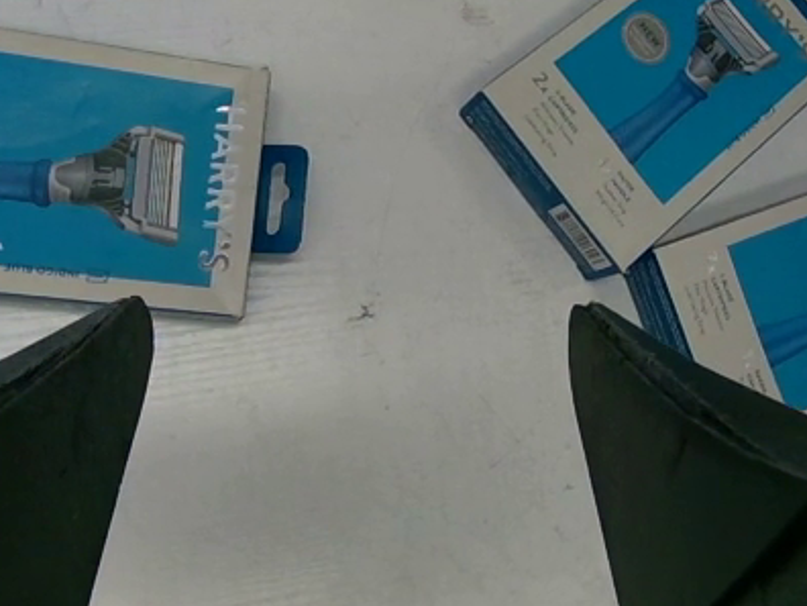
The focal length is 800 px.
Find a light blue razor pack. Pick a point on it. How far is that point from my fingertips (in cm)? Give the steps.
Where the fingertips would meet: pixel (362, 316), depth ≈ 14.9 cm
Light blue razor pack: pixel (626, 117), depth ≈ 40.1 cm
Ahead = object depth − fingertip depth = 40.1 − 14.9 = 25.2 cm
Right of the fingertips ≈ 12.4 cm
Down from the fingertips ≈ -7.0 cm
Total distance = √(ahead² + right² + down²) = √(25.2² + 12.4² + (-7.0)²) = 28.9 cm
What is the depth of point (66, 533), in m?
0.109
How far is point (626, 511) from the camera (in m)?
0.115
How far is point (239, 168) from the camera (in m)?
0.350
